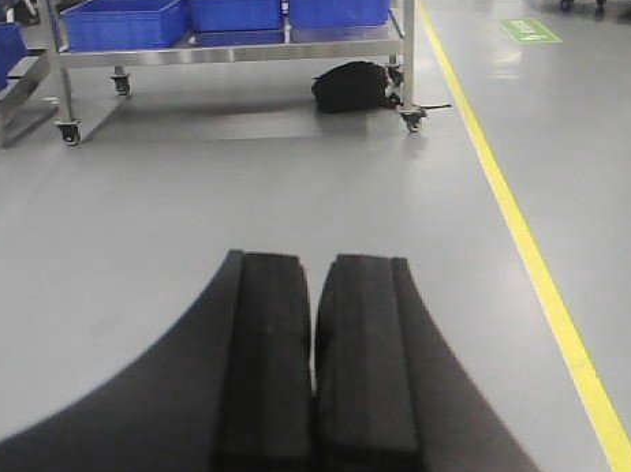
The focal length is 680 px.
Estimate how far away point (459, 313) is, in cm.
163.6
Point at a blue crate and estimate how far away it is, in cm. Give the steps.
Pixel: (124, 19)
Endpoints: (64, 21), (187, 18)
Span in pixels = √((187 − 64)² + (21 − 18)²) = 123 px
Actual span ≈ 49.1 cm
Distance = focal length × actual span ÷ span in pixels = 680 × 49.1 ÷ 123 = 271.4 cm
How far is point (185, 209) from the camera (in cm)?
217.6
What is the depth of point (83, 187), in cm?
236.7
